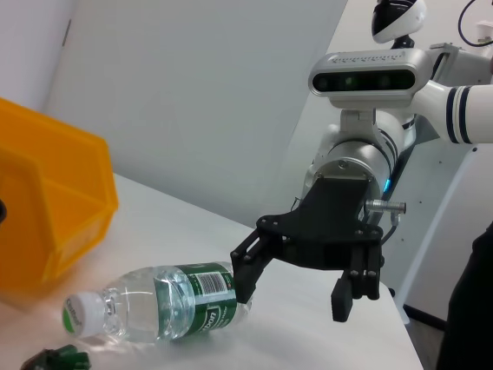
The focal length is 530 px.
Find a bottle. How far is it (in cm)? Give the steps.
Location: (164, 302)
Opposite edges: (150, 268), (160, 340)
Size in the image = sqrt((160 - 150)^2 + (340 - 268)^2) = 73 px
Physical size ≈ 5.7 cm
Depth = focal length * physical size / size in the image = 530 * 5.7 / 73 = 41.4 cm
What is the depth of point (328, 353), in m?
0.530
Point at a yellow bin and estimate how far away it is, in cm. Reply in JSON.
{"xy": [23, 170], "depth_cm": 39.8}
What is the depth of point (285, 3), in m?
0.804
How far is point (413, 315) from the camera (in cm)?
270.7
